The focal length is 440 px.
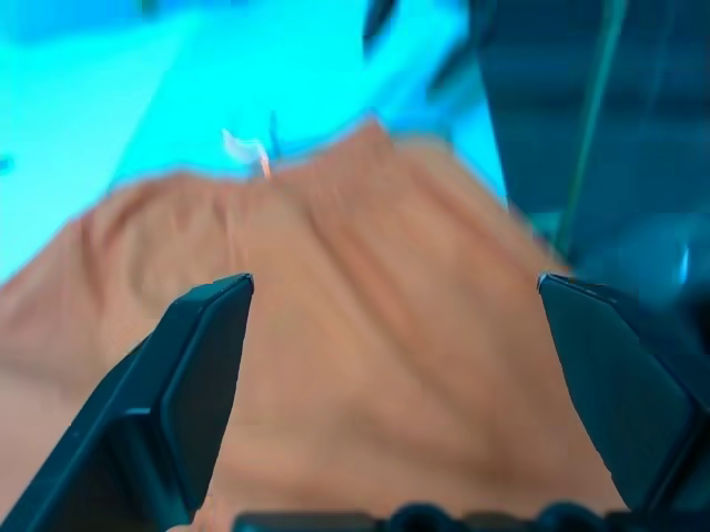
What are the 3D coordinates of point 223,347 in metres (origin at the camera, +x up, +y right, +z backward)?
(-0.015, -0.025, -0.084)

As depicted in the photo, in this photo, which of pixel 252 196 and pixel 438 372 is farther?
pixel 252 196

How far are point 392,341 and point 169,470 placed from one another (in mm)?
197

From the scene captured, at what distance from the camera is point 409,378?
243mm

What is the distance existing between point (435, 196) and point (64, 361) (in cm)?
28.0

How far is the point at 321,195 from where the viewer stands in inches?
13.24

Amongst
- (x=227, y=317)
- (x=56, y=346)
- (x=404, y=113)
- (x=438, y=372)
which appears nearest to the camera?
(x=227, y=317)

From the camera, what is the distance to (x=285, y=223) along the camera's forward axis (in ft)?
1.041

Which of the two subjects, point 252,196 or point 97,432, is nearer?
point 97,432

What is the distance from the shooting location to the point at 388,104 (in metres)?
0.402

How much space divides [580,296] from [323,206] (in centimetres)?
25.4

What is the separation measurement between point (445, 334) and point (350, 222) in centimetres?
10.8

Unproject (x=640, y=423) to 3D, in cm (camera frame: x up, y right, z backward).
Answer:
(-2.5, 4.6, -6.9)

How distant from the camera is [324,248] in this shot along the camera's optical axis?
0.997 feet

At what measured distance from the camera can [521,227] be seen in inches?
11.15

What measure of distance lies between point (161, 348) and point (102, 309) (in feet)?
0.960

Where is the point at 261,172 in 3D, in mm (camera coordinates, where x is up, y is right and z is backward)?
(83, -80, -384)

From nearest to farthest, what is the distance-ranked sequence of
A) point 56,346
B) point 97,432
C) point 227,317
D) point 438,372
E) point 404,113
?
point 97,432 < point 227,317 < point 438,372 < point 56,346 < point 404,113

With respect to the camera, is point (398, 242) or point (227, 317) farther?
point (398, 242)

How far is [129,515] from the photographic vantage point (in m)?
0.062

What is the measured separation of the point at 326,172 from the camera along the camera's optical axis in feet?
1.147

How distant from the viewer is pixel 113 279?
33.2cm

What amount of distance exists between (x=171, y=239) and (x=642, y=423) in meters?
0.334
